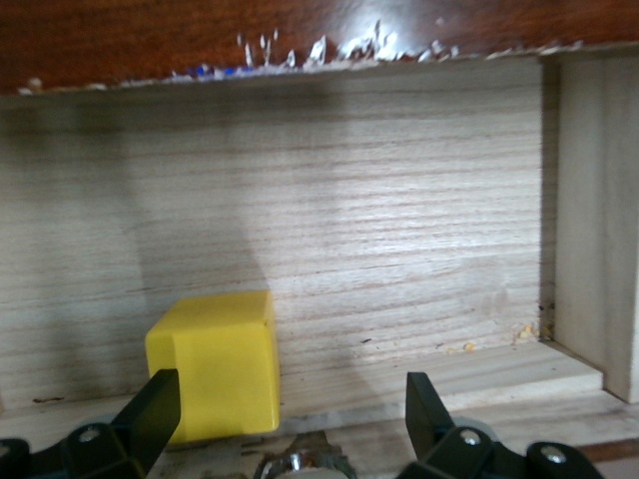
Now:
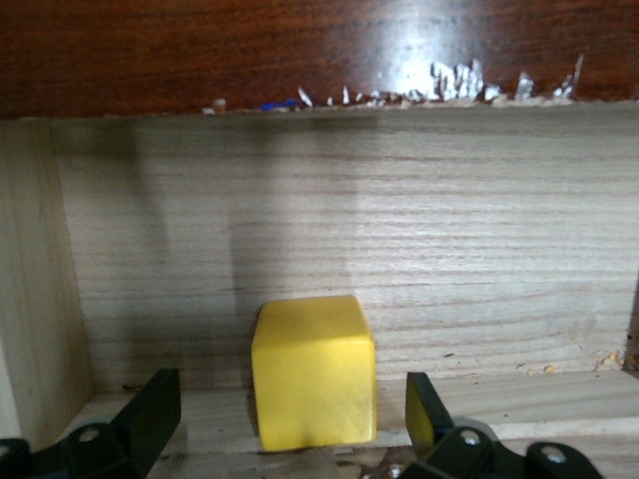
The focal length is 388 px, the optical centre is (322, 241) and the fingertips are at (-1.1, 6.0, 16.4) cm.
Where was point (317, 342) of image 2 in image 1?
[211, 329]
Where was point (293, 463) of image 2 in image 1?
[196, 456]
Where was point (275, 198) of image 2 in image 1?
[173, 195]
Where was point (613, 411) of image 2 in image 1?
[521, 378]
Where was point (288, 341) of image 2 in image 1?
[182, 331]
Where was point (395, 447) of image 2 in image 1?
[305, 433]
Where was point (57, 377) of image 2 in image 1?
out of view
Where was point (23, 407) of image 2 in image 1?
out of view
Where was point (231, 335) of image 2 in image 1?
[142, 337]
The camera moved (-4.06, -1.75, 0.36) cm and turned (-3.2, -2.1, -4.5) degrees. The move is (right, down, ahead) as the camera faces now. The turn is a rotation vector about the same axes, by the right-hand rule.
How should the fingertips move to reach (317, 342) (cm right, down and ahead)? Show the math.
Same point in image 1: (211, 329)
Lens distortion: small
Corrected for the turn = (211, 329) rotated by (3.2, 2.1, 4.5) degrees = (222, 298)
Disparity in x = 222 - 317 = -95 px
Pixels from centre = 222 - 322 = -100 px
Depth = (focal length * move right - pixels from centre * move ahead) / disparity = (388 * (-4.06) - (-100) * 0.36) / (-95) = (-1575.28 - (-36)) / (-95) = -1539.28 / (-95) = 16.2 cm
Right of the camera = (x - centre x) * depth / focal length = (317 - 322) * 16.2 / 388 = -0.2 cm
Down from the camera = (y - centre y) * depth / focal length = (342 - 241) * 16.2 / 388 = 4.2 cm
From the fingertips = (right, down, depth) - fingertips = (-0.2, 4.2, 16.2) - (-1.1, 6.0, 16.4) = (0.9, -1.8, -0.2) cm
Between the fingers? maybe
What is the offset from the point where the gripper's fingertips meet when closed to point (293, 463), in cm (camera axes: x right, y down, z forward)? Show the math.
Same point in image 1: (196, 456)
Lens distortion: small
Corrected for the turn = (196, 456) rotated by (3.2, 2.1, 4.5) degrees = (200, 417)
Disparity in x = 200 - 293 = -93 px
Pixels from centre = 200 - 322 = -122 px
Depth = (focal length * move right - pixels from centre * move ahead) / disparity = (388 * (-4.06) - (-122) * 0.36) / (-93) = (-1575.28 - (-43.92)) / (-93) = -1531.36 / (-93) = 16.5 cm
Right of the camera = (x - centre x) * depth / focal length = (293 - 322) * 16.5 / 388 = -1.2 cm
Down from the camera = (y - centre y) * depth / focal length = (463 - 241) * 16.5 / 388 = 9.4 cm
From the fingertips = (right, down, depth) - fingertips = (-1.2, 9.4, 16.5) - (-1.1, 6.0, 16.4) = (-0.1, 3.4, 0.1) cm
Between the fingers? no
